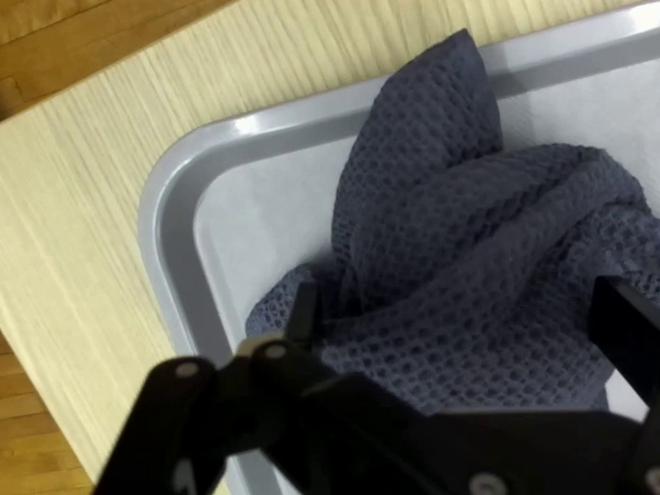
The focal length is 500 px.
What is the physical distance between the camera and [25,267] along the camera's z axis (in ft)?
0.92

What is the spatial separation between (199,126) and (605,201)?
0.16m

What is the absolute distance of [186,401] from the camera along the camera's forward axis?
3.84 inches

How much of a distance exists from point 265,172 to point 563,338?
14.4 cm

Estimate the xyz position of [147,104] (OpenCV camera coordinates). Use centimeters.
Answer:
(-8.3, -6.6, 23.6)

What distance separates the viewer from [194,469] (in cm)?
9.3

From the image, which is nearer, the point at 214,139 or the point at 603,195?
the point at 603,195

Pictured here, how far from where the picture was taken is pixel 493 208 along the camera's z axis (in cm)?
15.3

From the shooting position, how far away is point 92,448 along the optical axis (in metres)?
0.31

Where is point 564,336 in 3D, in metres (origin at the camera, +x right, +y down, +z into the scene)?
(0.071, 0.027, 0.147)

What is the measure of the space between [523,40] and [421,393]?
130 millimetres

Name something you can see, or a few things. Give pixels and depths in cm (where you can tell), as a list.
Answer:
- tray (262, 214): 23.7 cm
- dark cloth (489, 226)

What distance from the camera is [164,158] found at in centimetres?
22.2

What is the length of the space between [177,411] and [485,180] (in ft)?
0.36

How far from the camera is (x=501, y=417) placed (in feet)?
0.30

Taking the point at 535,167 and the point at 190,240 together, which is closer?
the point at 535,167

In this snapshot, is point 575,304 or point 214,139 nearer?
point 575,304

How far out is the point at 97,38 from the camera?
100.7 centimetres
